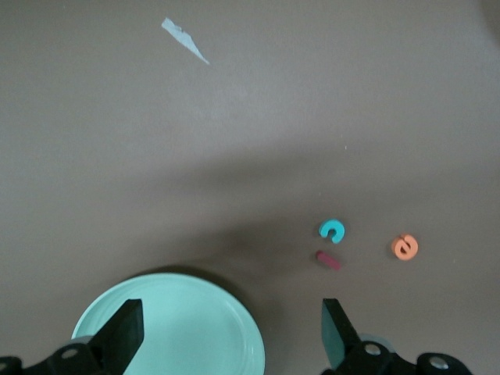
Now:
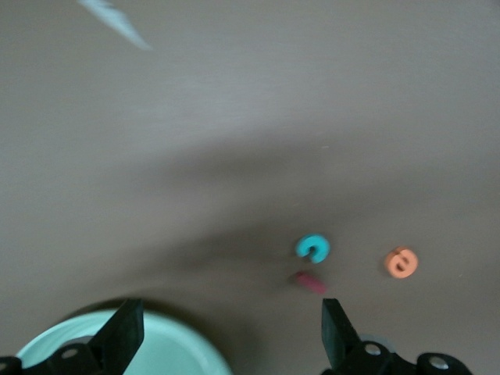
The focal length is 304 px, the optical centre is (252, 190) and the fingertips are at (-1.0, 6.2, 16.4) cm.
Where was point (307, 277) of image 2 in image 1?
[325, 256]
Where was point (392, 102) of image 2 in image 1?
[401, 114]
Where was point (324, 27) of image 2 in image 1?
[349, 51]
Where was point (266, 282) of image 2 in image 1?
[291, 258]
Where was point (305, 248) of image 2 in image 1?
[325, 230]
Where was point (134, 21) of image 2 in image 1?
[198, 41]
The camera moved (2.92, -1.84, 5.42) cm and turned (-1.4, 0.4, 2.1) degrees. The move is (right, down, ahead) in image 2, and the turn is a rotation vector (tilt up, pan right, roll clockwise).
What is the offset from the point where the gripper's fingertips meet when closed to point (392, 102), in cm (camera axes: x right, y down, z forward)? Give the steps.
Match in image 1: (401, 114)
Lens distortion: small
With the camera's turn undone = (401, 114) rotated by (1.4, -0.4, -2.1) degrees = (396, 101)
Disparity in x = 396 − 392 = 4 px, too small to triangulate
Estimated depth ≈ 24.4 cm
Right of the camera ≈ 11.4 cm
Down from the camera ≈ -7.2 cm
From the fingertips = (right, down, depth) − fingertips = (11.4, -7.2, 24.4) − (-1.0, 6.2, 16.4) = (12.4, -13.4, 8.0) cm
Between the fingers? no
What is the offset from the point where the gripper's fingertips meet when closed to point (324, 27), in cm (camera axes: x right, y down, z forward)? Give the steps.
Match in image 1: (349, 51)
Lens distortion: small
With the camera's turn undone = (349, 51) rotated by (1.4, -0.4, -2.1) degrees = (342, 39)
Disparity in x = 342 − 324 = 18 px
Pixels from centre = 342 − 252 = 90 px
Depth = (focal length × move right − pixels from centre × move ahead) / disparity = (304 × 2.92 − 90 × 5.42) / 18 = (887.68 − 487.8) / 18 = 399.88 / 18 = 22.2 cm
Right of the camera ≈ 5.3 cm
Down from the camera ≈ -12.1 cm
From the fingertips = (right, down, depth) − fingertips = (5.3, -12.1, 22.2) − (-1.0, 6.2, 16.4) = (6.3, -18.3, 5.8) cm
Between the fingers? no
